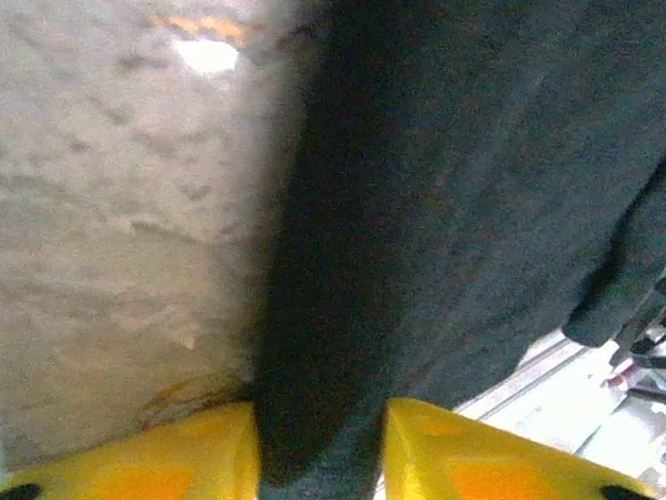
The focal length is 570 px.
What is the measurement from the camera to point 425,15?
5.0cm

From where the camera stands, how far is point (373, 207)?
0.061 metres

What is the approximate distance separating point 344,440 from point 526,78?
54 millimetres

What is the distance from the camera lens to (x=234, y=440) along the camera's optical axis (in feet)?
0.251

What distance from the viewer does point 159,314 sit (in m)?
0.063

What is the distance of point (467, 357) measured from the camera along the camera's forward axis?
119 millimetres

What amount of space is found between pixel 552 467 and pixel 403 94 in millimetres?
48

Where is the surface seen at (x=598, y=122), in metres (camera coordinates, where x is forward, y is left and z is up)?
(0.096, -0.045, 0.022)

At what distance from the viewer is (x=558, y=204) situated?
0.346 ft

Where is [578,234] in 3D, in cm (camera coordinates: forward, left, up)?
(12.5, -5.3, 0.3)

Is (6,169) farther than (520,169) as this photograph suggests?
No

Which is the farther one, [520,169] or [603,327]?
[603,327]

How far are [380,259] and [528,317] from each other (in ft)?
0.253

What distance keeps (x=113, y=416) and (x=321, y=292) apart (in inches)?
1.21

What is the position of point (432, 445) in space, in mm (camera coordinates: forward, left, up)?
(75, -13, -25)

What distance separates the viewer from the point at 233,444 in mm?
75

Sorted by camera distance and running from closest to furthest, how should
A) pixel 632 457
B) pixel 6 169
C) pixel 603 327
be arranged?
pixel 6 169, pixel 603 327, pixel 632 457

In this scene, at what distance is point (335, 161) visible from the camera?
0.059 meters

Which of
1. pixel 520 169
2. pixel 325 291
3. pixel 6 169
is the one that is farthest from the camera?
pixel 520 169

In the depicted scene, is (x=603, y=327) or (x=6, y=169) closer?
(x=6, y=169)

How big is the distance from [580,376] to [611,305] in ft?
0.635

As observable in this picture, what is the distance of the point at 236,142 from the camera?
0.054 m

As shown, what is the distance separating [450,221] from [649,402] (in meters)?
0.835
